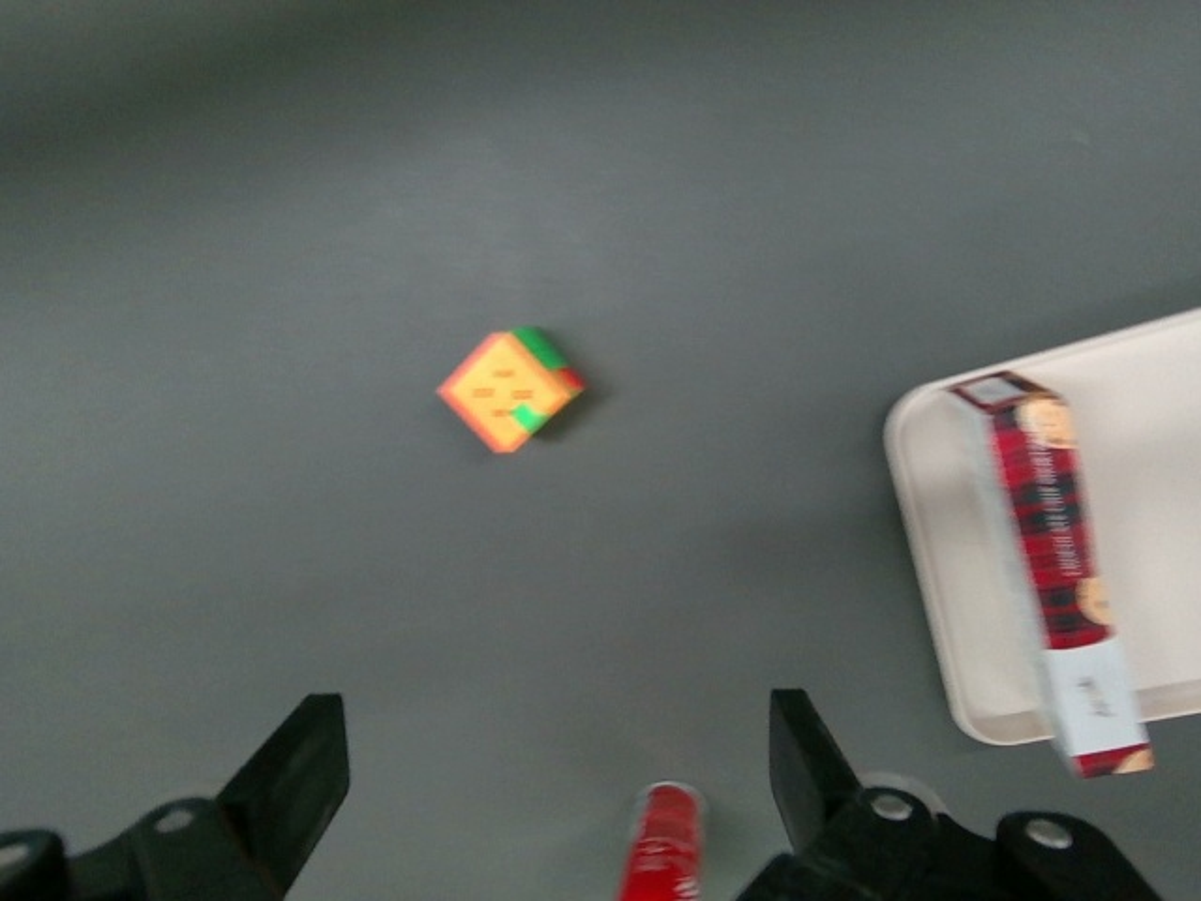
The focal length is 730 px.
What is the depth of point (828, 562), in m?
0.506
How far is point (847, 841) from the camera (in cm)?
9.5
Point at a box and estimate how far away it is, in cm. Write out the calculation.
Position in the image: (1055, 543)
Edges: (1002, 372), (1118, 772)
Span in the image = √((1118 - 1002)² + (772 - 372)²) = 416 px
Real span ≈ 24.5 cm
Distance = focal length × real span / span in the image = 730 × 24.5 / 416 = 43.0 cm
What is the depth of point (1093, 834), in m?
0.094
